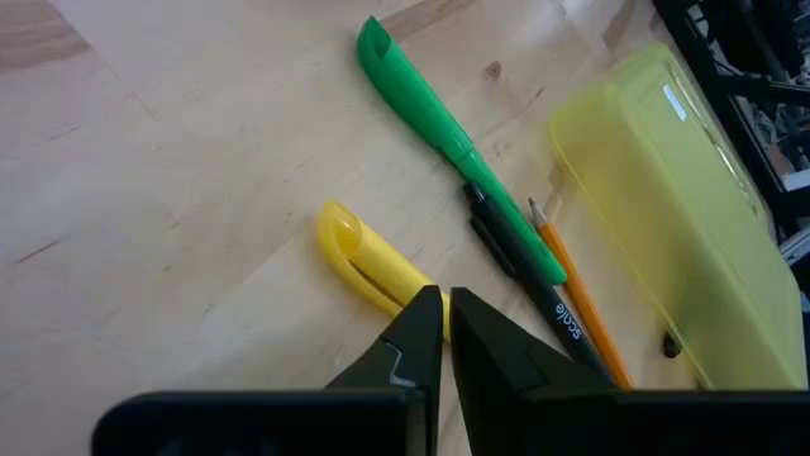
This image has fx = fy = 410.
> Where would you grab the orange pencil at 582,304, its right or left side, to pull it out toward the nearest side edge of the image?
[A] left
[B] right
B
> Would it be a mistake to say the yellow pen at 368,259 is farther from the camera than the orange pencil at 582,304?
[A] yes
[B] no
A
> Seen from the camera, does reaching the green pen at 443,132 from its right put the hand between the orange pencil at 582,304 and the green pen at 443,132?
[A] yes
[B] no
A
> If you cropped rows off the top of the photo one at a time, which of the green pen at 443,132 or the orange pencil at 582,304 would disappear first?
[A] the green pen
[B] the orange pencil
A
